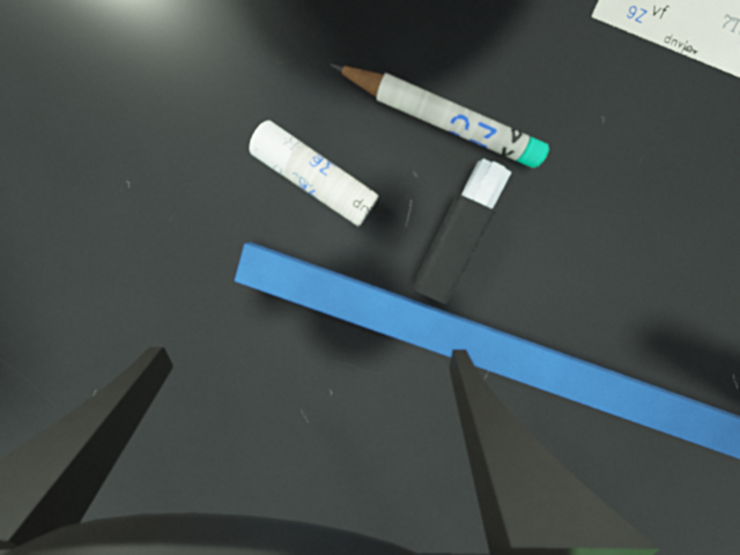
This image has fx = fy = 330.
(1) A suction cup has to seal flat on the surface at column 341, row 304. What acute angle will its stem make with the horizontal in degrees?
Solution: 90
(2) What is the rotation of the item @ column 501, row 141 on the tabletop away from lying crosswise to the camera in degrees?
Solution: 22
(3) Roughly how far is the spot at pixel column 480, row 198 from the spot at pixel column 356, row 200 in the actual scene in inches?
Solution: 1.8
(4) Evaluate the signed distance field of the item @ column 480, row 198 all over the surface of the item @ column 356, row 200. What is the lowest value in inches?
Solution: 1.1
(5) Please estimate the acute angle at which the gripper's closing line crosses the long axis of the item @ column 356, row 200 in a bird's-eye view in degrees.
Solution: 34
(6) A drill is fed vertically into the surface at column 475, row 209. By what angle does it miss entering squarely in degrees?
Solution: 1
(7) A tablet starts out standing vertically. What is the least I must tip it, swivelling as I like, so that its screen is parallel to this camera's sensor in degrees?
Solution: 78
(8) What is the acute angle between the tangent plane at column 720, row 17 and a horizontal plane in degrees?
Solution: 0
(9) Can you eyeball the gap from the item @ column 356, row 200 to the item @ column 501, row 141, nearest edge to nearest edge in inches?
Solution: 1.1
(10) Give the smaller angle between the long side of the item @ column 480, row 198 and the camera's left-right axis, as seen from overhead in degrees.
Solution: 66
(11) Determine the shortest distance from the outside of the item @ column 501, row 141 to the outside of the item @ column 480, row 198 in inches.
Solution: 0.2
